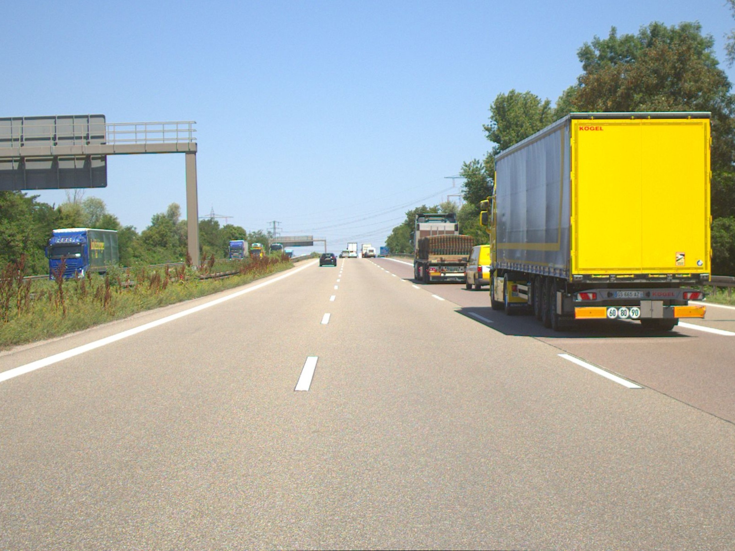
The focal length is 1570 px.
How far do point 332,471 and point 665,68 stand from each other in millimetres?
59602

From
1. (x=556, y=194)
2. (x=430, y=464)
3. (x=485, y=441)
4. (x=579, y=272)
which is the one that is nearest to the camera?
(x=430, y=464)

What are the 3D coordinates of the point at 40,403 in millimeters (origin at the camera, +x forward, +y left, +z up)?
(16689, 3458, -1347)

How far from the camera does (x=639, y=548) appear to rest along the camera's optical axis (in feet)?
27.0

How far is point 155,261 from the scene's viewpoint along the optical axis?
52.1 m

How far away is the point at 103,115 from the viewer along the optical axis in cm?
7658

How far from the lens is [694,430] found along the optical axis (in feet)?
44.7

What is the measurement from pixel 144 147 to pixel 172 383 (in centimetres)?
5741

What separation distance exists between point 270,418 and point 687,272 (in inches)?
557

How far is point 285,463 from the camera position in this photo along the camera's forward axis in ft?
38.0

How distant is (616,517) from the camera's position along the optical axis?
924cm

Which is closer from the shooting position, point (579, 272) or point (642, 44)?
point (579, 272)

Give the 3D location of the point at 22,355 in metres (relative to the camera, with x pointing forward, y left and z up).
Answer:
(24.88, 5.44, -1.25)

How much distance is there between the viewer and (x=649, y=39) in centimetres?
7766

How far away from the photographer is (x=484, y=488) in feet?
34.0

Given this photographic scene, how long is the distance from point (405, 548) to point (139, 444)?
16.2 ft

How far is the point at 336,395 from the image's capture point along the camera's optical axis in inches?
691

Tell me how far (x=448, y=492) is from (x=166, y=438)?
11.9 ft

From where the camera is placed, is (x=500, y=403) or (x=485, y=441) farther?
(x=500, y=403)

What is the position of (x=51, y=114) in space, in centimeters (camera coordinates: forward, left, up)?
(7670, 1537, 780)

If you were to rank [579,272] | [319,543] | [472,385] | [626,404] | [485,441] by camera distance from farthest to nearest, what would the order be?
[579,272]
[472,385]
[626,404]
[485,441]
[319,543]

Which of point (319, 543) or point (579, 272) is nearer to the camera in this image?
point (319, 543)

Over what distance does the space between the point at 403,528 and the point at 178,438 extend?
4752 millimetres
